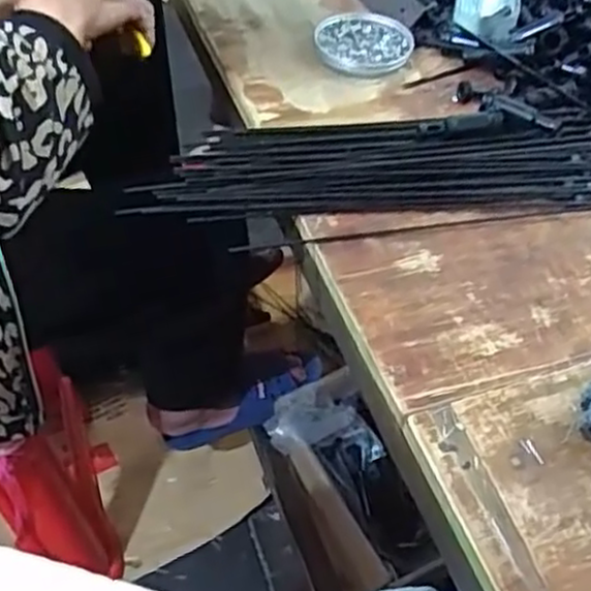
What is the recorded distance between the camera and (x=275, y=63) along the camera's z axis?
2.266 feet

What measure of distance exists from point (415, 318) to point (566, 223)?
155 mm

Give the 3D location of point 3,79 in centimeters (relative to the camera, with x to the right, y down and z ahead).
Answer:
(-18.9, -14.0, 51.6)

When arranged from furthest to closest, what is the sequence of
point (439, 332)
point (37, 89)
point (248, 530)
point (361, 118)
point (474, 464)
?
point (248, 530)
point (361, 118)
point (37, 89)
point (439, 332)
point (474, 464)

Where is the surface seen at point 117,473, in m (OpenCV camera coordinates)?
(-0.281, 0.283, 1.206)

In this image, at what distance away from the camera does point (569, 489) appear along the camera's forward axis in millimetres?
406

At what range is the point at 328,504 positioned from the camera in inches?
39.52

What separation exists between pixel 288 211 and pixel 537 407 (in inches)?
8.98

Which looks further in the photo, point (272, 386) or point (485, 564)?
point (272, 386)

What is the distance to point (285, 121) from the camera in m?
0.635

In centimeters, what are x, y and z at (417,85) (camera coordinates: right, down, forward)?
(11.0, -18.8, 68.2)

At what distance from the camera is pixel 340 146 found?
1.982ft

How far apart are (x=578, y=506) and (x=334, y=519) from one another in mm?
635

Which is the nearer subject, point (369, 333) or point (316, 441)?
point (369, 333)

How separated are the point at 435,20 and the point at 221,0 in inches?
8.48

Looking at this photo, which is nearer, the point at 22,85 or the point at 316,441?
the point at 22,85

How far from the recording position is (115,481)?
1.193 meters

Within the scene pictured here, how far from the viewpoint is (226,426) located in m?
1.086

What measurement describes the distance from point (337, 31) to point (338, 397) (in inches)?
21.05

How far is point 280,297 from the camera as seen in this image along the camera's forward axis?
1.465 m

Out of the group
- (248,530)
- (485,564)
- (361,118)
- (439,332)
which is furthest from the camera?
(248,530)

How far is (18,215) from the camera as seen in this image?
20.31 inches

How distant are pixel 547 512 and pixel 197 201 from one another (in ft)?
1.044
